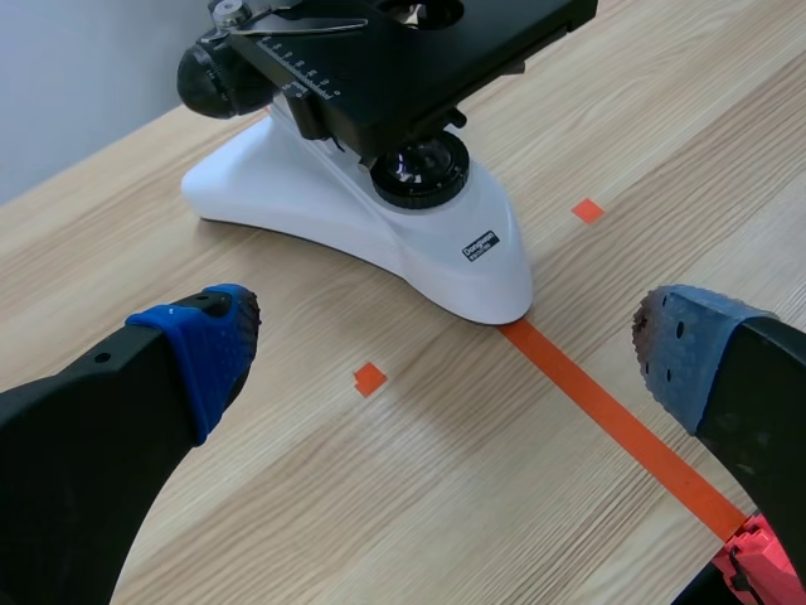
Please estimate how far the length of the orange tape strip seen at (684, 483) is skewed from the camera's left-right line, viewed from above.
52°.

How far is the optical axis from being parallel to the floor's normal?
32°.

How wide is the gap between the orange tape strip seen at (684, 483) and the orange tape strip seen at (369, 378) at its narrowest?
3.4in.

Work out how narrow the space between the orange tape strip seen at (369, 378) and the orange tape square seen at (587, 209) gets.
7.7in.

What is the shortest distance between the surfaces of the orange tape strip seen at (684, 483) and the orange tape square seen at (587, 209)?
4.0in.

